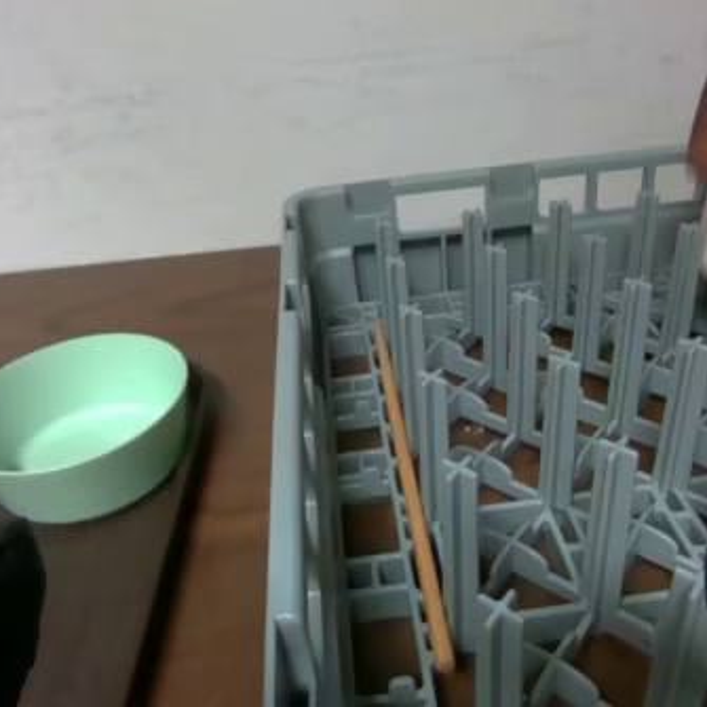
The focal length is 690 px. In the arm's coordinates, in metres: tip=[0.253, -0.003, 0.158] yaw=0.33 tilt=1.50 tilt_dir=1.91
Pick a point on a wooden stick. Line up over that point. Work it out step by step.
Wooden stick: pixel (440, 632)
Spot straight below the gripper: below the picture
Gap right in the picture ≈ 0.010 m
Gap up in the picture ≈ 0.102 m
Picture right, in the arm's axes = (cos(yaw), sin(yaw)) = (cos(0.33), sin(0.33)) = (0.946, 0.324)
Picture up, in the arm's axes = (-sin(yaw), cos(yaw)) = (-0.324, 0.946)
Move = gap right × picture right + gap up × picture up = 0.010 × (0.946, 0.324) + 0.102 × (-0.324, 0.946) = (-0.024, 0.100) m
Target = tip + move = (0.253, -0.003) + (-0.024, 0.100) = (0.229, 0.097) m
Length of the move = √((-0.024)² + 0.100²) = 0.103 m
Lined up before moving (within 0.02 m)? 0.103 ≥ 0.02, so no
